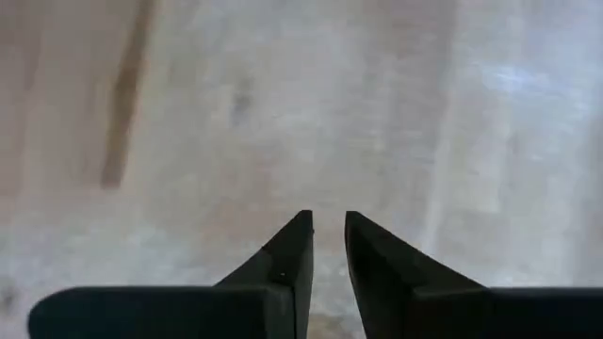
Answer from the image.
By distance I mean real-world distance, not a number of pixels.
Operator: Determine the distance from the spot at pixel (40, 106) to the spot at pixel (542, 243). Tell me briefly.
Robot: It comes to 0.300 m.
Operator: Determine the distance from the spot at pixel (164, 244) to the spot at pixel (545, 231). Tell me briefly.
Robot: It comes to 0.238 m.
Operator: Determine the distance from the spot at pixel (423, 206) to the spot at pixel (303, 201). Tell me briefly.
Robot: It comes to 0.074 m.
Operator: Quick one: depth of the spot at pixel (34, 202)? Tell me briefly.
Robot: I'd say 0.140 m.
